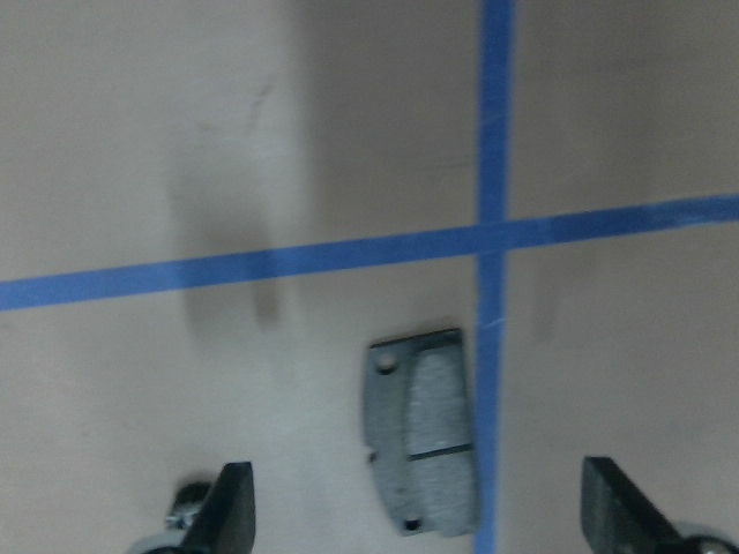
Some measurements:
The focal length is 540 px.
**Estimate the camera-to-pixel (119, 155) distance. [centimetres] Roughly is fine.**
15

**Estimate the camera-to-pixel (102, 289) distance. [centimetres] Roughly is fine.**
17

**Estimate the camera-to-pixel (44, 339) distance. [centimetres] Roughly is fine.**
17

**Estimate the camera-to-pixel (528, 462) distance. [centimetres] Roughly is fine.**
21

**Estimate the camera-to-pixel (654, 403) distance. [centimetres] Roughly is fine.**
20

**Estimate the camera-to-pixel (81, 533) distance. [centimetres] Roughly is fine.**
20

